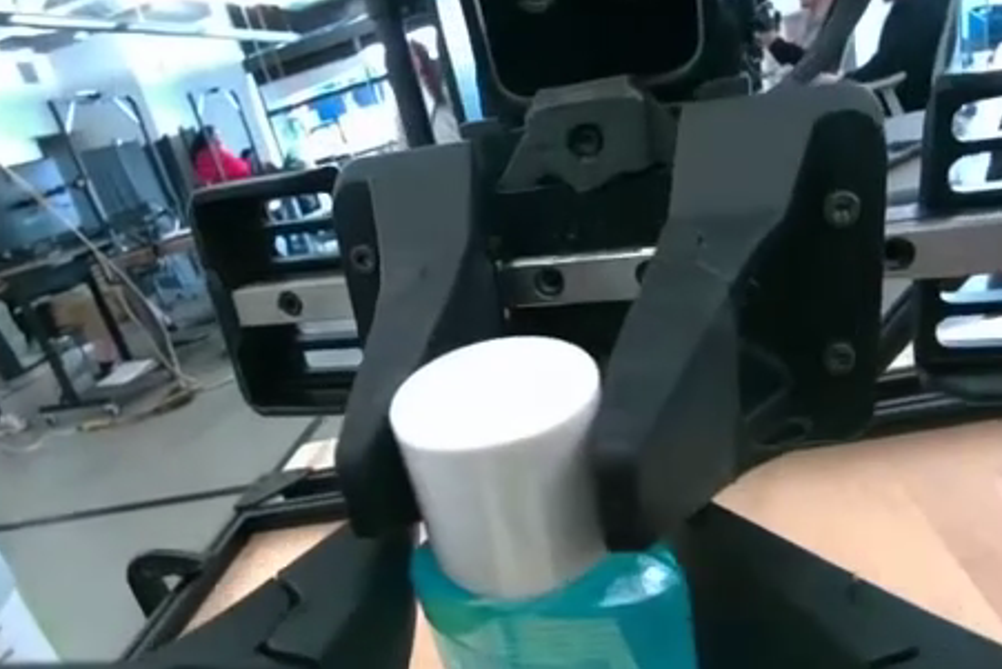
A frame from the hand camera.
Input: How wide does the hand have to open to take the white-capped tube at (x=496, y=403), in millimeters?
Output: My estimate is 18 mm.
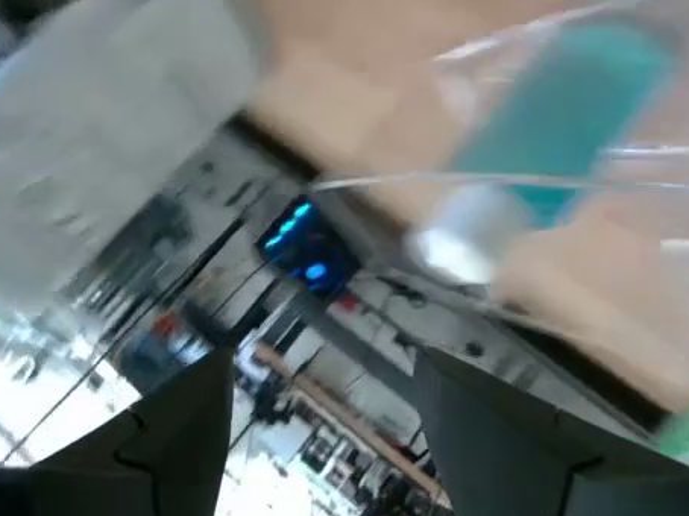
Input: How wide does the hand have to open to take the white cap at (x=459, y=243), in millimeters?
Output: My estimate is 21 mm.
